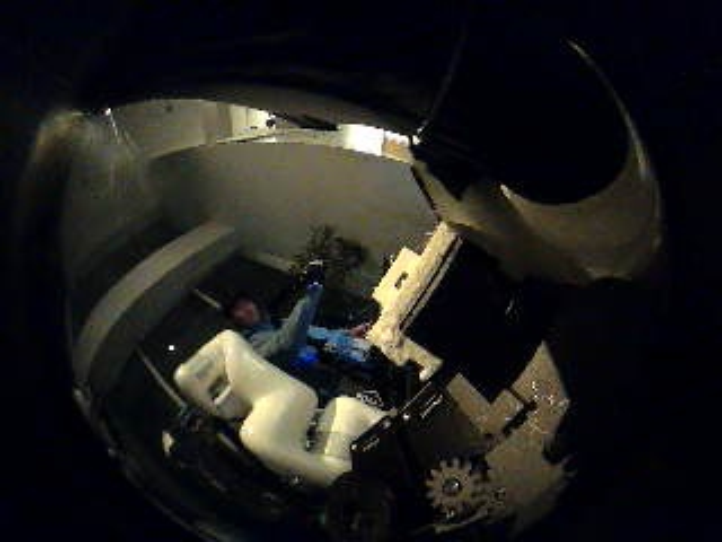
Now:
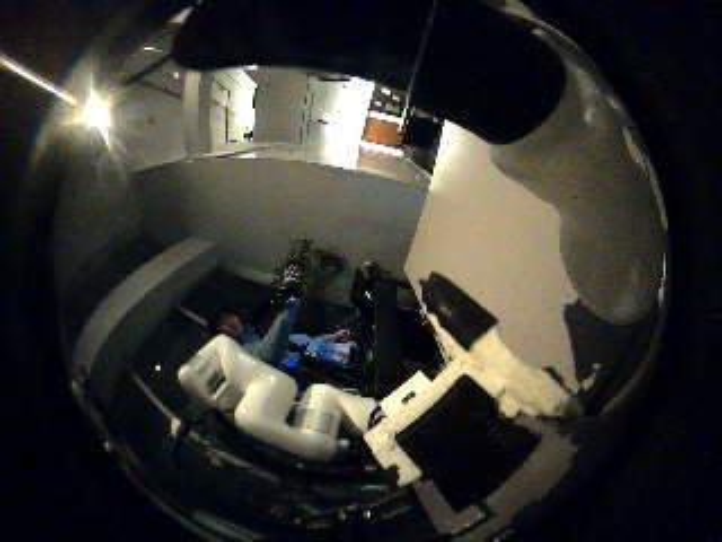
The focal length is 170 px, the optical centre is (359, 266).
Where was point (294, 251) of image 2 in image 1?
[314, 239]
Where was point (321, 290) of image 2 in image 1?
[341, 280]
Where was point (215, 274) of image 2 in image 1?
[233, 258]
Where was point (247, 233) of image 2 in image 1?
[266, 219]
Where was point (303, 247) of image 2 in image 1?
[324, 234]
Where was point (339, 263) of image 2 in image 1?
[360, 253]
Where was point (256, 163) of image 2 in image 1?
[277, 147]
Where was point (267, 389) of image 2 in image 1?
[279, 403]
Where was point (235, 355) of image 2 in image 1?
[241, 356]
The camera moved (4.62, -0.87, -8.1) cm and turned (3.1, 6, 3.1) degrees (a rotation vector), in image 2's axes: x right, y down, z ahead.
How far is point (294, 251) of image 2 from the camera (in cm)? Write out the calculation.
In image 1: (314, 239)
Lens distortion: small
Without the rotation = (314, 239) rotated by (-3.1, -6, -3.1) degrees = (294, 251)
Shift in x = 294 − 294 = 0 px, too small to triangulate
Depth by eye ≈ 212.9 cm
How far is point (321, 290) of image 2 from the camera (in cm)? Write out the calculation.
In image 1: (341, 280)
Lens distortion: small
Without the rotation = (341, 280) rotated by (-3.1, -6, -3.1) degrees = (324, 291)
Shift in x = 324 − 321 = 3 px, too small to triangulate
Depth by eye ≈ 257.2 cm
